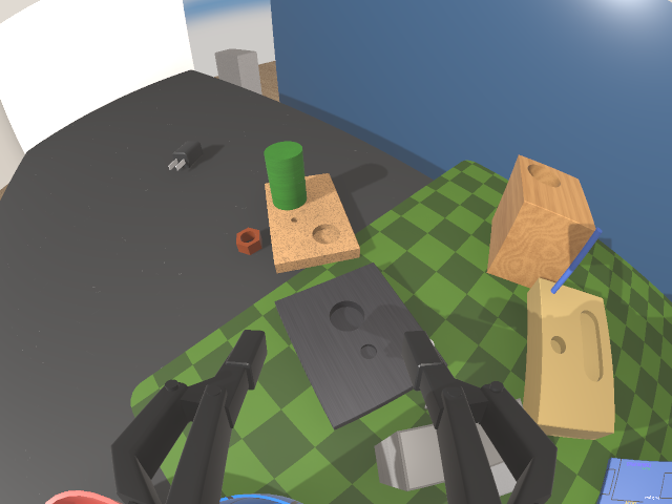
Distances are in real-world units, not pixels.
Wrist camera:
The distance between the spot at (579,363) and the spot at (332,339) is 164 mm.
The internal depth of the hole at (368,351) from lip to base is 3 mm.
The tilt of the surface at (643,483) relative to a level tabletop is 26°.
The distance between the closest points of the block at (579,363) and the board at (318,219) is 139 mm.
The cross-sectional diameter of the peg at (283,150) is 31 mm.
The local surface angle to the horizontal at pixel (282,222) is 0°.
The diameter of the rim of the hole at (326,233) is 22 mm.
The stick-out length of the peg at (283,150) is 50 mm.
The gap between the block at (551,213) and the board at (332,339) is 83 mm.
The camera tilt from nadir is 42°.
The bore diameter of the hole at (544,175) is 30 mm.
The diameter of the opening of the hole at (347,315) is 22 mm.
